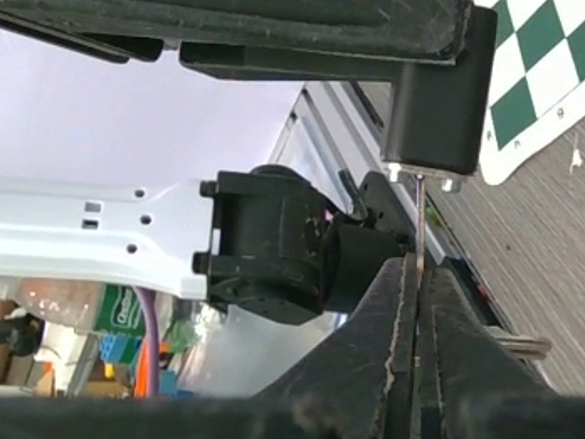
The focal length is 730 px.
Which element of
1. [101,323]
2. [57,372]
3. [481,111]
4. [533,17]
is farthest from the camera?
[57,372]

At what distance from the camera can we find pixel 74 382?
1.456m

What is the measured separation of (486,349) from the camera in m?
0.094

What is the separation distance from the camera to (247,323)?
30.85 inches

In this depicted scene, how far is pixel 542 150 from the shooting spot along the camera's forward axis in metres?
0.417

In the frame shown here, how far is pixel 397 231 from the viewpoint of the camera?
0.523 metres

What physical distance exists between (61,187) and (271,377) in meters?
0.326

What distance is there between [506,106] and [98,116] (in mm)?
435

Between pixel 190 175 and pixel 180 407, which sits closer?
pixel 180 407

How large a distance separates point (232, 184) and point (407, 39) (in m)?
0.332

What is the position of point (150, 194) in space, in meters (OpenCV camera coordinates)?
(-0.080, -0.015, 0.450)

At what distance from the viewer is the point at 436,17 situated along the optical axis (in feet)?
0.400

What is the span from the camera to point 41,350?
1.453 meters

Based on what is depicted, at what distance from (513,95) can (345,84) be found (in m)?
0.258

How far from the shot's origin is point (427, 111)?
0.129 meters

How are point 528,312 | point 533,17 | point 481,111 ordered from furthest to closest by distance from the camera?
point 533,17
point 528,312
point 481,111

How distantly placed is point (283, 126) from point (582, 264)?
47.7 cm

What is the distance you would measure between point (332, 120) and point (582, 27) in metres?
0.323

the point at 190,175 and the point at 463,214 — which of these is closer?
the point at 463,214

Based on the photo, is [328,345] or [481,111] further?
[481,111]

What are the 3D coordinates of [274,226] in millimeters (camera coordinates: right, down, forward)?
(-8, 4, 448)

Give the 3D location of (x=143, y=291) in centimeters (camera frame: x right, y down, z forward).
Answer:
(-15.6, 7.8, 84.2)

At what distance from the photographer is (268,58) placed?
179mm
